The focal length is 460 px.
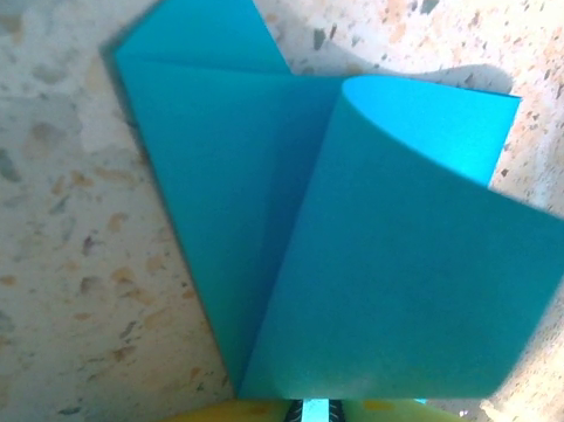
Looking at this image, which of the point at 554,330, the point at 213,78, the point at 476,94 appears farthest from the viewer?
the point at 554,330

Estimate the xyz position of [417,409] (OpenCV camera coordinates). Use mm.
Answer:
(22, 33, 72)

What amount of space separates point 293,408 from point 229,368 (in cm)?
1.4

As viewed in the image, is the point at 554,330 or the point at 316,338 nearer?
the point at 316,338

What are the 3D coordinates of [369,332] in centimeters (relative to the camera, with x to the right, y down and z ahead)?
(1.2, 1.6, 5.9)

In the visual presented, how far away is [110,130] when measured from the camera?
0.160 feet

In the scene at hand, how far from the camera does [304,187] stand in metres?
0.065

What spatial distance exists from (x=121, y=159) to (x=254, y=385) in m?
0.045

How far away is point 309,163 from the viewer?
0.064m

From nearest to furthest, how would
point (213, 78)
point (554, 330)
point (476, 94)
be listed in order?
point (213, 78)
point (476, 94)
point (554, 330)

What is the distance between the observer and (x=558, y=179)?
0.416 ft

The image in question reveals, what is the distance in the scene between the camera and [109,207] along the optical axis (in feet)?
0.171

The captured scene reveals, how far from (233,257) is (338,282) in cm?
1.5

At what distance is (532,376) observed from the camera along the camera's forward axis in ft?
0.704

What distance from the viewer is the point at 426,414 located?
7.0cm

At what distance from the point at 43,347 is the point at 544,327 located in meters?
0.198

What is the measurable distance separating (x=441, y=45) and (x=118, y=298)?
62 millimetres

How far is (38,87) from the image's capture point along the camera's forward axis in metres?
0.043

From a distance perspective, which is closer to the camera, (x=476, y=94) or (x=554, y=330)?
(x=476, y=94)

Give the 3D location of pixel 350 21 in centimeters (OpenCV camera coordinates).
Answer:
(0.9, -2.5, 6.1)

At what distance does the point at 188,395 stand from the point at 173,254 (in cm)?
2.7

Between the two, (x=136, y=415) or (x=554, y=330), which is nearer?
(x=136, y=415)

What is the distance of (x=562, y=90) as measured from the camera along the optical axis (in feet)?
0.346
